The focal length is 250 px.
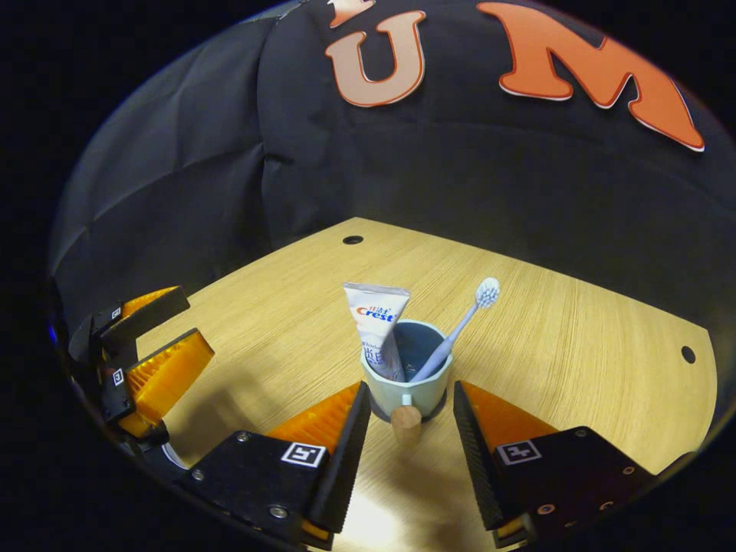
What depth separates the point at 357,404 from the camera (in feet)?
0.375

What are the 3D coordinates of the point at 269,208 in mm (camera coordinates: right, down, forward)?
(-294, -222, 653)

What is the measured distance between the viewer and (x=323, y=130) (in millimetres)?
452

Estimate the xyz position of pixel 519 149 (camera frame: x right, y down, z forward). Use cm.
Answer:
(22.2, -22.8, 27.6)

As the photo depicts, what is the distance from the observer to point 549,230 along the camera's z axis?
326 millimetres

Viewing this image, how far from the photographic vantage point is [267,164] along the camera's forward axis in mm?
574

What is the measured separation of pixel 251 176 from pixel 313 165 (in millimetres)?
197

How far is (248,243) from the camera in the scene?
707mm

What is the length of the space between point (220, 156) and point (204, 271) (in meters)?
0.469

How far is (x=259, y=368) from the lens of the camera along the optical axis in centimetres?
29.2

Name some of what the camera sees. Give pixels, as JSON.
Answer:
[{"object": "toothbrush", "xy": [455, 330]}, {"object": "light wooden desktop", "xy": [566, 337]}, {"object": "toothpaste tube", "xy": [379, 328]}, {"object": "pale blue cup", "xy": [406, 389]}]

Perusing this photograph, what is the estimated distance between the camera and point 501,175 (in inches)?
13.01

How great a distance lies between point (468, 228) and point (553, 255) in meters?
0.180

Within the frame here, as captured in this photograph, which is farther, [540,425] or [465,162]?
[465,162]

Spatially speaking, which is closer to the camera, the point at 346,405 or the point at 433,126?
the point at 346,405

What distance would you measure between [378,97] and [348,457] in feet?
1.846

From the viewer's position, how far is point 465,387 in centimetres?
12.3

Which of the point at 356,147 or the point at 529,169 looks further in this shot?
the point at 356,147
